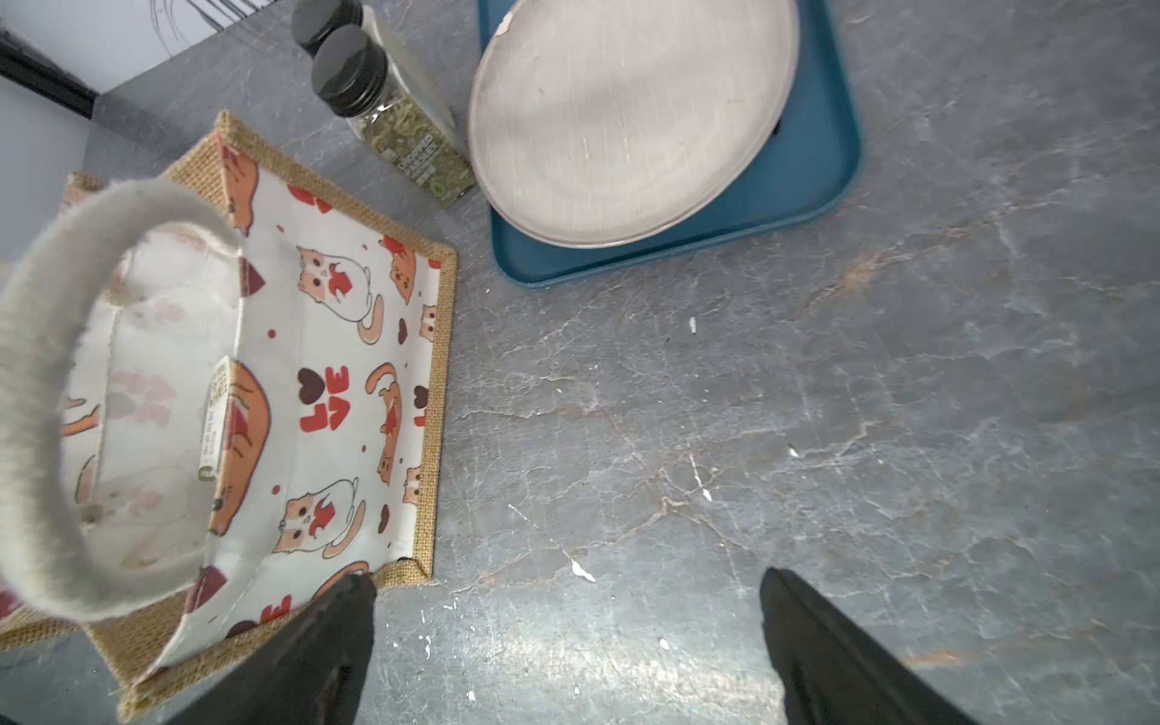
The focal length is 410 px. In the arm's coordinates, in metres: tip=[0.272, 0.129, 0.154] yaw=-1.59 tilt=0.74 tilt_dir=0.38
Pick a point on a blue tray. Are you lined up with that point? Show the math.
Blue tray: pixel (799, 177)
Going straight down, the gripper lands at: (657, 512)
Gap right in the picture ~ 0.087 m
Gap up in the picture ~ 0.172 m
Picture right, in the arm's axes = (cos(yaw), sin(yaw)) = (cos(-1.59), sin(-1.59)) = (-0.019, -1.000)
Picture up, in the arm's axes = (-sin(yaw), cos(yaw)) = (1.000, -0.019)
Move = gap right * picture right + gap up * picture up = 0.087 * (-0.019, -1.000) + 0.172 * (1.000, -0.019) = (0.170, -0.090) m
Target = tip + move = (0.272, 0.129) + (0.170, -0.090) = (0.442, 0.039) m
Distance to move = sqrt(0.170**2 + (-0.090)**2) = 0.192 m
Lined up (within 0.02 m)? 0.192 >= 0.02, so no
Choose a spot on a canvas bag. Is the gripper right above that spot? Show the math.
Canvas bag: pixel (251, 396)
Going straight down, the gripper lands at: (657, 512)
Gap right in the picture ~ -0.132 m
Gap up in the picture ~ 0.048 m
Picture right, in the arm's axes = (cos(yaw), sin(yaw)) = (cos(-1.59), sin(-1.59)) = (-0.019, -1.000)
Picture up, in the arm's axes = (-sin(yaw), cos(yaw)) = (1.000, -0.019)
Move = gap right * picture right + gap up * picture up = -0.132 * (-0.019, -1.000) + 0.048 * (1.000, -0.019) = (0.051, 0.131) m
Target = tip + move = (0.272, 0.129) + (0.051, 0.131) = (0.323, 0.260) m
Distance to move = sqrt(0.051**2 + 0.131**2) = 0.141 m
Lined up (within 0.02 m)? 0.141 >= 0.02, so no
